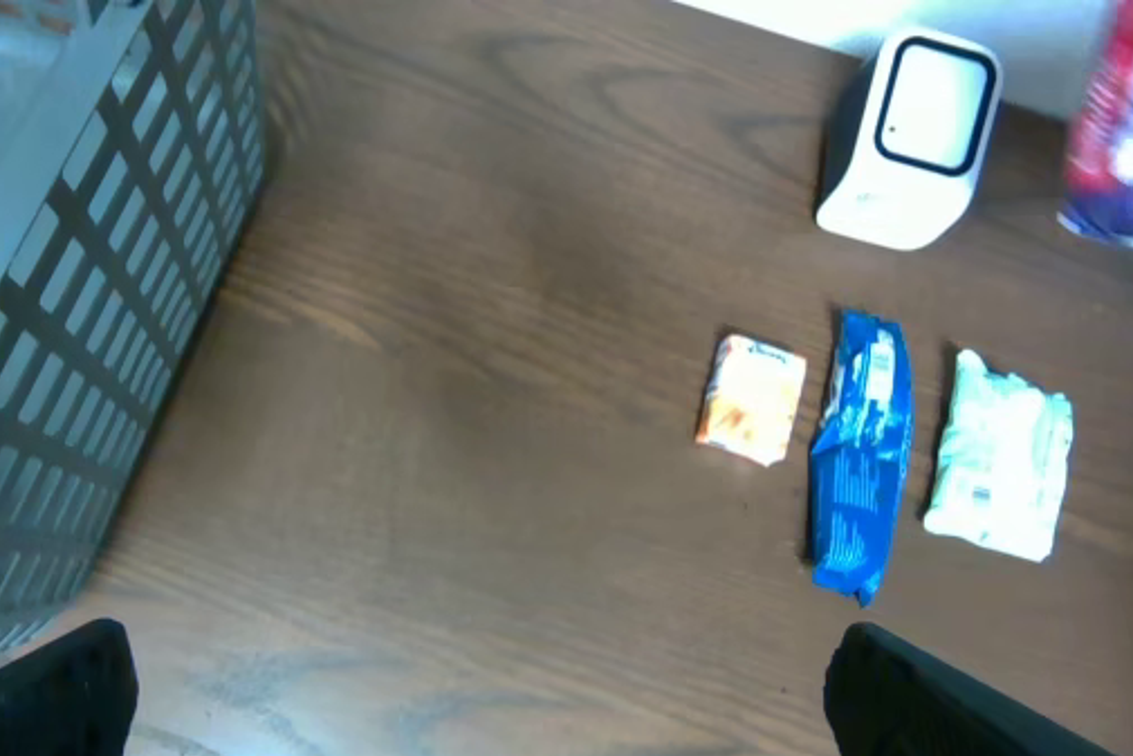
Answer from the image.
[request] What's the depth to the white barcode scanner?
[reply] 48.2 cm
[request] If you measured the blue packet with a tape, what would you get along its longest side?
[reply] 18.2 cm
